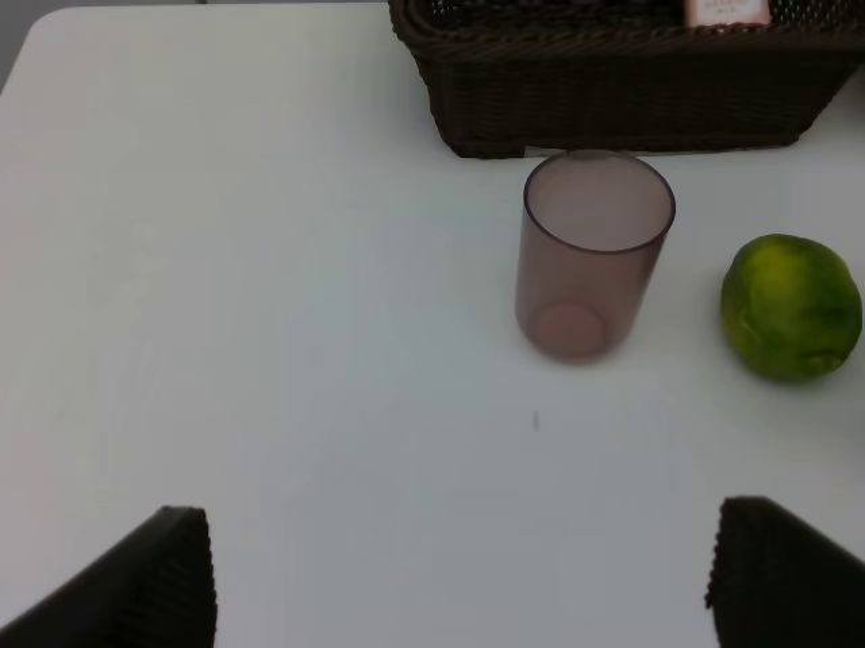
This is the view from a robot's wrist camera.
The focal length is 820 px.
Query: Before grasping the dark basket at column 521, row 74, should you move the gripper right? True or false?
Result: True.
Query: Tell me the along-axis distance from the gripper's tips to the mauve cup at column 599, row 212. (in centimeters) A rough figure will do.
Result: Still 28 centimeters.
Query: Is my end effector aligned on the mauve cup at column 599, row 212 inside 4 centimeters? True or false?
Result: False.
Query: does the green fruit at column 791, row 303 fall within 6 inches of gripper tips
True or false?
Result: False.
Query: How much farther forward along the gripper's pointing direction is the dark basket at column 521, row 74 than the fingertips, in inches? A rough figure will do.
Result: 15 inches ahead.
